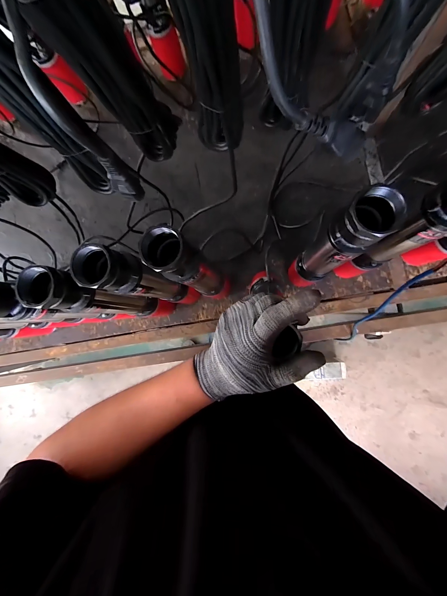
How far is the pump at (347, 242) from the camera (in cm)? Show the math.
Opposite edges: (288, 273), (402, 195)
Physical size ≈ 22.9 cm
Apparent size = √((402 - 288)² + (273 - 195)²) = 138 px
Focal length ≈ 240 px
Distance from the camera = focal length × physical size / apparent size = 240 × 22.9 / 138 = 39.8 cm
